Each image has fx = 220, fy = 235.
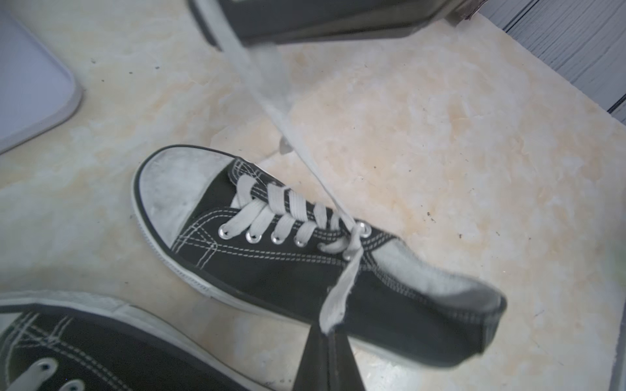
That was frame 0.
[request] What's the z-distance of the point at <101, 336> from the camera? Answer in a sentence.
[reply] Measured from the camera, the point at <101, 336> is 11.5 centimeters away.
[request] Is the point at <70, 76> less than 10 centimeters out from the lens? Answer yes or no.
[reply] no
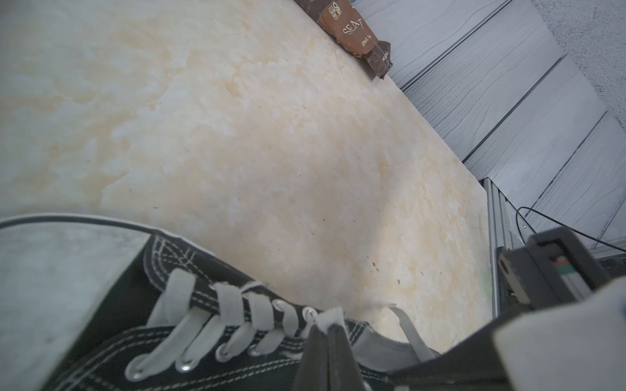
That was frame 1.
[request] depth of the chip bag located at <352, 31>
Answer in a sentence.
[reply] The picture puts the chip bag located at <352, 31> at a depth of 37.8 centimeters.
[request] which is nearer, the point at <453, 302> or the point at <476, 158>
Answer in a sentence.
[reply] From the camera's viewpoint, the closer of the point at <453, 302> and the point at <476, 158> is the point at <453, 302>.
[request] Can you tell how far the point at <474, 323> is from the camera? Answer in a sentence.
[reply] The point at <474, 323> appears at a camera distance of 27.4 centimeters.
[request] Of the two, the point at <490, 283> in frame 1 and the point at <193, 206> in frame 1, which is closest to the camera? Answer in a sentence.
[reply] Between the point at <490, 283> in frame 1 and the point at <193, 206> in frame 1, the one more in the foreground is the point at <193, 206> in frame 1.
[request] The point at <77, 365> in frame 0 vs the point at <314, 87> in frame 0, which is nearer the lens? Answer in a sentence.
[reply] Between the point at <77, 365> in frame 0 and the point at <314, 87> in frame 0, the one more in the foreground is the point at <77, 365> in frame 0.
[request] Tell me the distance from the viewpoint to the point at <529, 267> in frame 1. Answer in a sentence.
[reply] The point at <529, 267> in frame 1 appears at a camera distance of 8.9 centimeters.
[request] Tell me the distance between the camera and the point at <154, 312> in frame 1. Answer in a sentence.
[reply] The camera is separated from the point at <154, 312> in frame 1 by 8.8 centimeters.
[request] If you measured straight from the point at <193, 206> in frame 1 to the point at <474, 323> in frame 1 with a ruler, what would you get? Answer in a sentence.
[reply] The 3D distance between the point at <193, 206> in frame 1 and the point at <474, 323> in frame 1 comes to 33.5 centimeters.
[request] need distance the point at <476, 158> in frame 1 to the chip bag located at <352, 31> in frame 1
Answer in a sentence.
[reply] The actual distance between the point at <476, 158> in frame 1 and the chip bag located at <352, 31> in frame 1 is close to 39.1 centimeters.
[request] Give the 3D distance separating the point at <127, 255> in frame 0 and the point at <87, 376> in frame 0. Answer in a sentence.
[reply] In the real scene, the point at <127, 255> in frame 0 and the point at <87, 376> in frame 0 are separated by 6.7 centimeters, point to point.
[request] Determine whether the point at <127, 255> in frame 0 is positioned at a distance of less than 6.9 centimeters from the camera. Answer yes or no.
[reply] no
